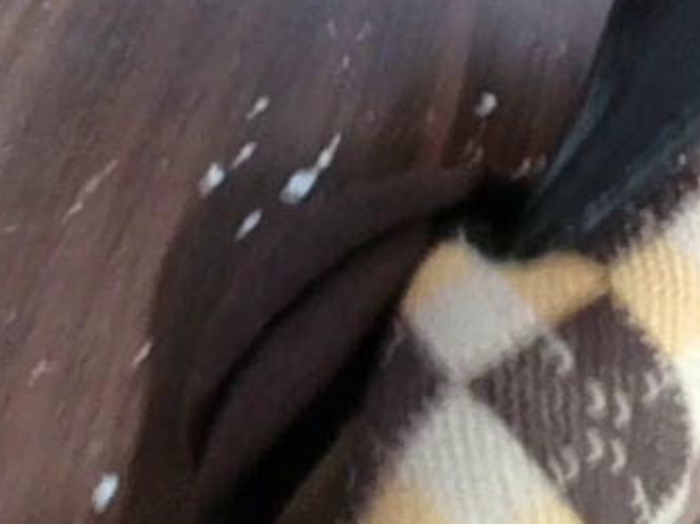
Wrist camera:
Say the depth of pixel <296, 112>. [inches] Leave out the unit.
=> 5.0
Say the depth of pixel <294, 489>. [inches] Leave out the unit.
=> 4.0
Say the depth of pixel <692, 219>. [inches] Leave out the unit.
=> 3.4
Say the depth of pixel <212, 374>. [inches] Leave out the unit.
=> 4.4
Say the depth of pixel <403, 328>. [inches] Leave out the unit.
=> 3.6
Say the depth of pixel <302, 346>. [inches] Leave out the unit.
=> 4.1
